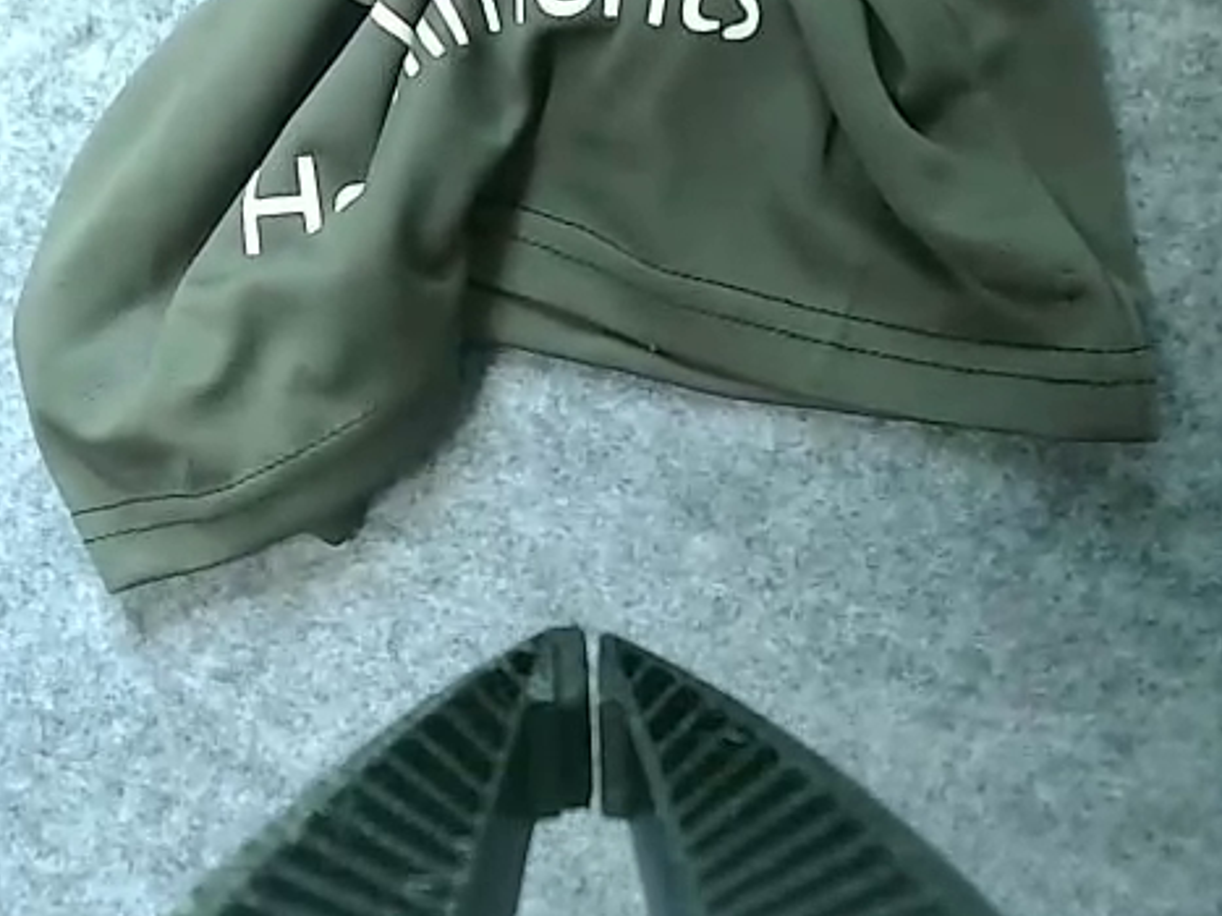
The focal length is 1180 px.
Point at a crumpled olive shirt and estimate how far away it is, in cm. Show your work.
Position in the image: (686, 153)
Edge pixels: (40, 246), (1106, 86)
Span in the image = sqrt((1106 - 40)**2 + (246 - 86)**2) = 1078 px
Physical span ~ 22.2 cm
Depth = focal length * physical span / span in the image = 1180 * 22.2 / 1078 = 24.3 cm
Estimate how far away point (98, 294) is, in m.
0.25
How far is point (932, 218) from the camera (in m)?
0.22
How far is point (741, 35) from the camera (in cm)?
21.8
